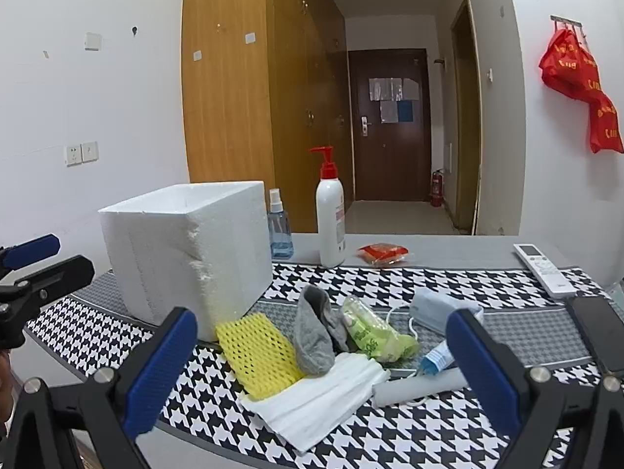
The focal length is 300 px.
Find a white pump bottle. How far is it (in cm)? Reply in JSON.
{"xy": [330, 218], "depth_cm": 48.3}
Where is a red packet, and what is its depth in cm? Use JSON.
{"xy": [383, 254], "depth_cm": 49.4}
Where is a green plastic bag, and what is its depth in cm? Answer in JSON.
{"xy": [372, 329], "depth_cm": 28.2}
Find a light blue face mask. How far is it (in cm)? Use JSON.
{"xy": [439, 307], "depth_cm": 31.0}
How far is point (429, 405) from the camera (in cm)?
21.9
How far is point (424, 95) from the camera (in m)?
3.467
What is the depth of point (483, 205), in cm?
188.1
